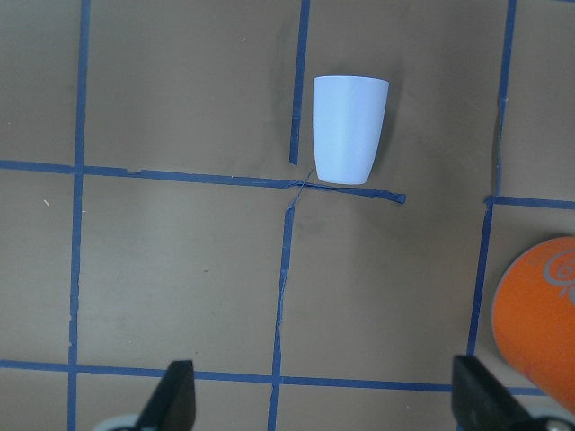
3D distance between the surface at <83, 235> and the surface at <352, 347>:
34.7 centimetres
depth reading for the surface at <83, 235>:
48.5 centimetres
lens-to-surface at <7, 387> distance:
50.2 centimetres
distance from camera to the surface at <181, 312>:
49.9 centimetres
